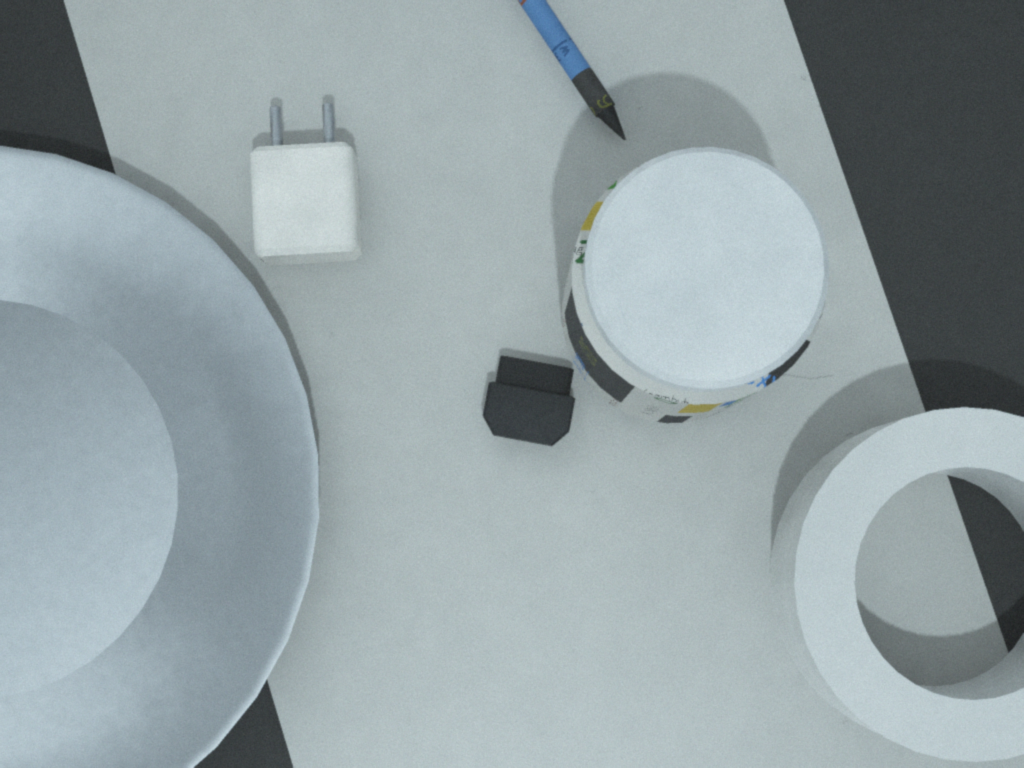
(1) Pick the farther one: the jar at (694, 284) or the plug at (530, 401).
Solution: The plug
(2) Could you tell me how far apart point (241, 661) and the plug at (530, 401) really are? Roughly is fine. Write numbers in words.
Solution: Thirteen centimetres
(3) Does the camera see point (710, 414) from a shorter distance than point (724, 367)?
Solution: No
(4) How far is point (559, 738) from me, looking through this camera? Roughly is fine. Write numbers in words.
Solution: Fifty-six centimetres
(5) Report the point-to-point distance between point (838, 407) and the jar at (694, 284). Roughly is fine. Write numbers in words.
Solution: Thirteen centimetres
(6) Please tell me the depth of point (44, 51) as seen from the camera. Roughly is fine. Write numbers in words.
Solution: Fifty-nine centimetres
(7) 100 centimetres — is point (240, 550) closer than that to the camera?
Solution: Yes
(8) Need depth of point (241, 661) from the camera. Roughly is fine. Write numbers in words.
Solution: Fifty-four centimetres
